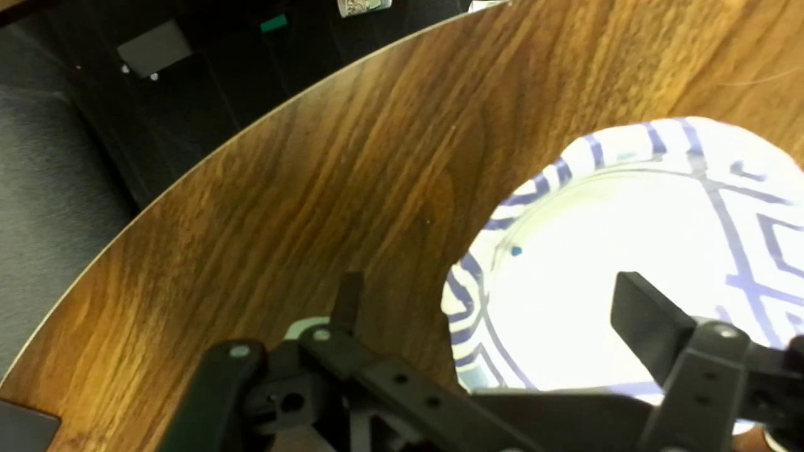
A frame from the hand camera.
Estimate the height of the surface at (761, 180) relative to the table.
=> 1.9 centimeters.
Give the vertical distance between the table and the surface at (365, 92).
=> 0.0 centimeters.
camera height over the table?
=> 17.6 centimeters.
